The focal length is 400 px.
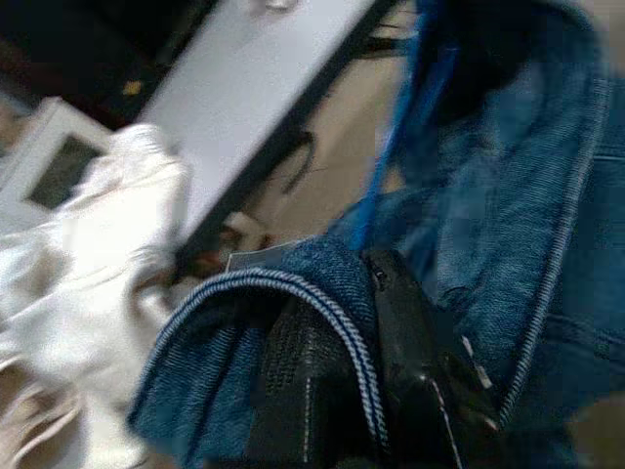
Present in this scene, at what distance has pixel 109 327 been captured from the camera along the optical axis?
0.792 ft

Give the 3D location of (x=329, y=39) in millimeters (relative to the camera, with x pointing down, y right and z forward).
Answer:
(-140, 10, 278)

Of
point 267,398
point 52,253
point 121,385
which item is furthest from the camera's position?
point 52,253

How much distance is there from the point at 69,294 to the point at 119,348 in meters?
0.071

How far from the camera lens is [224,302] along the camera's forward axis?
0.083m

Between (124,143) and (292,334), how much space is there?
0.431 m

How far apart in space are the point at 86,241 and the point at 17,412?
13.4 centimetres

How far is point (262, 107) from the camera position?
0.310 meters

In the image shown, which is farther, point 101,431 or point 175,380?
point 101,431

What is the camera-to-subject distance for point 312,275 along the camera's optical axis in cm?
7.4

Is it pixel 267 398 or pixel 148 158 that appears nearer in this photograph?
pixel 267 398

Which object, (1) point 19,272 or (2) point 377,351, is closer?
(2) point 377,351

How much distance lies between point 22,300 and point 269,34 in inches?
12.48

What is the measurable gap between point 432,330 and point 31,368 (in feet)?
0.937

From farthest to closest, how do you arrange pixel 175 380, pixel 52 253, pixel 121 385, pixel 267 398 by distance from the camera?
pixel 52 253, pixel 121 385, pixel 175 380, pixel 267 398

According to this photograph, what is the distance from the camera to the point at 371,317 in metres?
0.069

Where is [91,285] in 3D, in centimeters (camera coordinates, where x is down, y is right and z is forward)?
(3.4, -15.7, 27.5)

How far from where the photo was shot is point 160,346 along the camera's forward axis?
0.085 m

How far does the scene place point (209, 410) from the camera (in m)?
0.089

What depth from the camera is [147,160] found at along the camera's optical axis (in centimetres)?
40.2

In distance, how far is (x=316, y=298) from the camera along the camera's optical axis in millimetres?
67

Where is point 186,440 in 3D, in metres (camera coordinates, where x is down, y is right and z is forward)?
(0.046, -0.029, 0.090)
